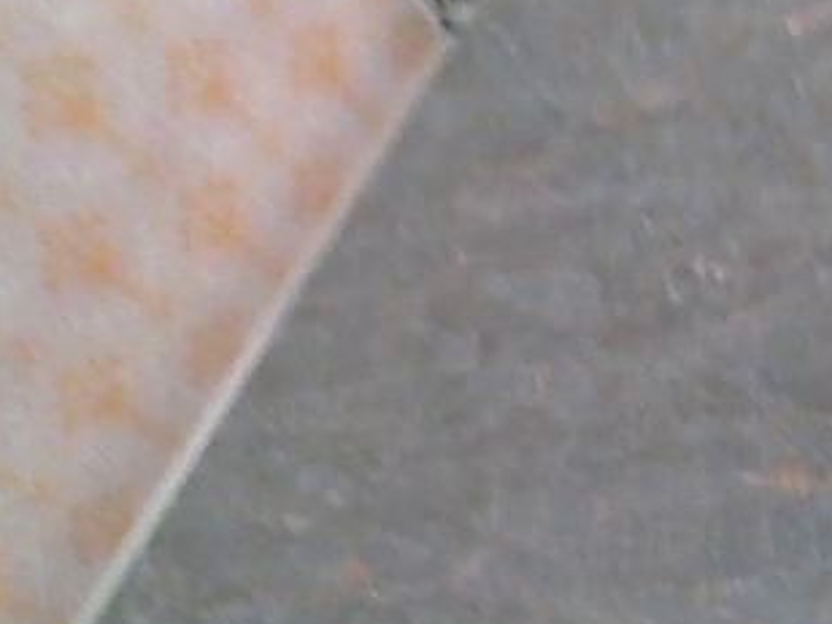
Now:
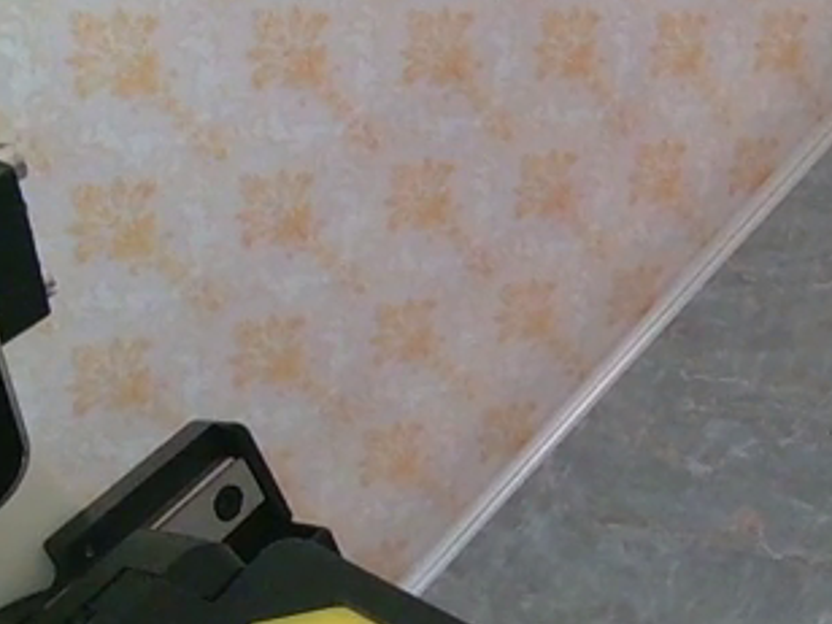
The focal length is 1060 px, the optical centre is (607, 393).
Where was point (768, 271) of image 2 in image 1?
[339, 299]
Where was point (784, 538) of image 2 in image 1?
[390, 579]
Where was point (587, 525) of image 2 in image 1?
[192, 613]
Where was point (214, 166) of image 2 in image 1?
out of view
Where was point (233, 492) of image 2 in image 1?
moved
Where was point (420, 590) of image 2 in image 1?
out of view
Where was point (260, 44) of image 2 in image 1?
out of view
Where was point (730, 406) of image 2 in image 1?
[320, 450]
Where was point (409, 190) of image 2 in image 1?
out of view
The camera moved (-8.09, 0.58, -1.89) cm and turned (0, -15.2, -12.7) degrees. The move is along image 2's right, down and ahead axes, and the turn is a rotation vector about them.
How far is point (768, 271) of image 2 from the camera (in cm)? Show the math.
Same point in image 1: (339, 299)
Lens distortion: small
With the camera's turn undone = (339, 299) rotated by (0, 15.2, 12.7) degrees = (650, 277)
Disparity in x = 650 − 768 = -118 px
Pixels from centre = 650 − 607 = 43 px
Depth = (focal length × move right − pixels from centre × move ahead) ÷ disparity = (1060 × (-8.09) − 43 × (-1.89)) ÷ (-118) = (-8575.4 − (-81.27)) ÷ (-118) = -8494.13 ÷ (-118) = 72.0 cm
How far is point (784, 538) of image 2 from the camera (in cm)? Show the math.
Same point in image 1: (390, 579)
Lens distortion: small
With the camera's turn undone = (390, 579) rotated by (0, 15.2, 12.7) degrees = (637, 554)
Disparity in x = 637 − 784 = -147 px
Pixels from centre = 637 − 607 = 30 px
Depth = (focal length × move right − pixels from centre × move ahead) ÷ disparity = (1060 × (-8.09) − 30 × (-1.89)) ÷ (-147) = (-8575.4 − (-56.7)) ÷ (-147) = -8518.7 ÷ (-147) = 58.0 cm
